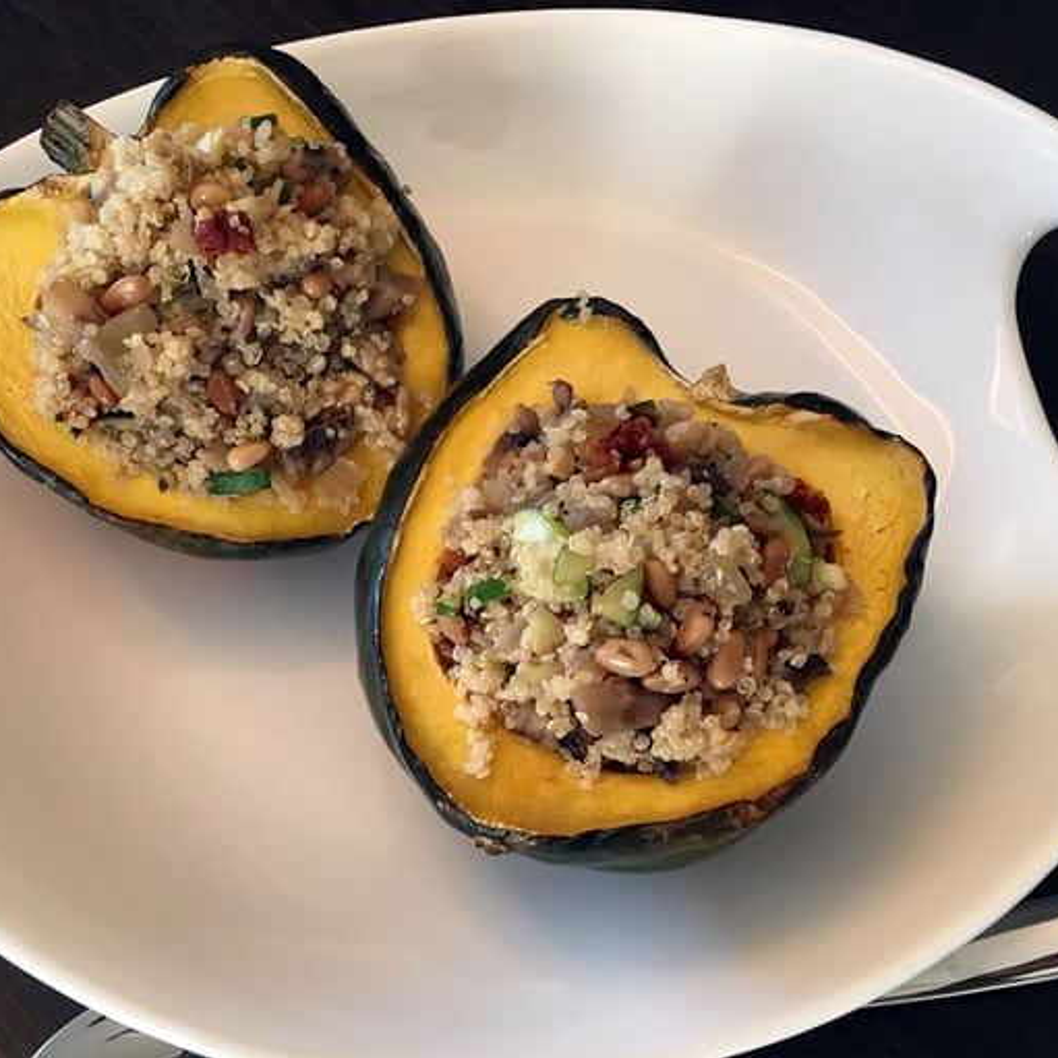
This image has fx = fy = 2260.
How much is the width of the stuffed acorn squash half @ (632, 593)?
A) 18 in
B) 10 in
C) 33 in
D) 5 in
D
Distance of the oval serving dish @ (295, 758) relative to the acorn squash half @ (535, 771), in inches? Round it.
4 in
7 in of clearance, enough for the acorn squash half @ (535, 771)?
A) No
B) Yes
B
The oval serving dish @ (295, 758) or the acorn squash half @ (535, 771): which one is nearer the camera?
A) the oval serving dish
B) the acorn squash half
B
